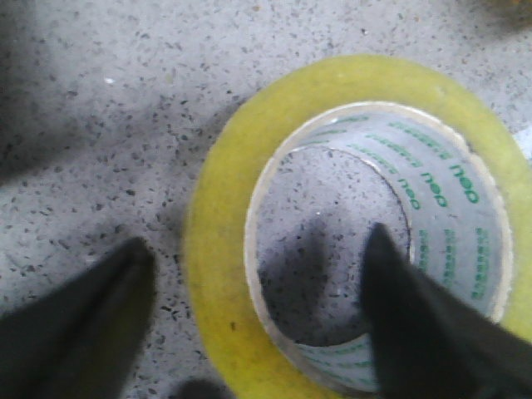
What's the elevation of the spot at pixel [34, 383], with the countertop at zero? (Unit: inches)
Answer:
2.9 inches
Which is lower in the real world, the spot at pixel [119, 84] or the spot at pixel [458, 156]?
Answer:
the spot at pixel [119, 84]
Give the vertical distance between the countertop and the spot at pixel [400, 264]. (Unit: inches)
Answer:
2.3 inches
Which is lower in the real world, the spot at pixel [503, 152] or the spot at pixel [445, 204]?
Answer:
the spot at pixel [445, 204]
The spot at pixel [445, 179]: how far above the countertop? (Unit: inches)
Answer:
1.3 inches
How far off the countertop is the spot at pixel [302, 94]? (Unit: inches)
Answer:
1.9 inches
